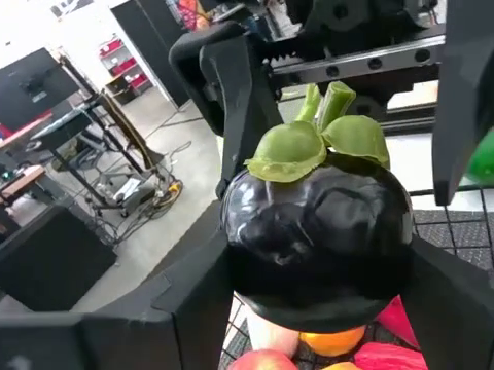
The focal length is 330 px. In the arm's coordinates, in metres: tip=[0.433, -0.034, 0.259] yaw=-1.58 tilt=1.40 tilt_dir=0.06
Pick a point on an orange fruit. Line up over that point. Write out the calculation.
Orange fruit: pixel (330, 344)
Where the gripper would land: (315, 245)
Gap right in the picture ≈ -0.050 m (as if seen from straight overhead; perspective puts the point's pixel right of the landing spot)
Gap up in the picture ≈ 0.111 m (as if seen from straight overhead; perspective puts the point's pixel below the landing spot)
Picture right, in the arm's axes = (cos(yaw), sin(yaw)) = (cos(-1.58), sin(-1.58)) = (-0.009, -1.000)
Picture up, in the arm's axes = (-sin(yaw), cos(yaw)) = (1.000, -0.009)
Move = gap right × picture right + gap up × picture up = -0.050 × (-0.009, -1.000) + 0.111 × (1.000, -0.009) = (0.111, 0.049) m
Target = tip + move = (0.433, -0.034) + (0.111, 0.049) = (0.544, 0.015) m
Distance to move = √(0.111² + 0.049²) = 0.121 m
Lined up already (within 0.02 m)? 0.121 ≥ 0.02, so no
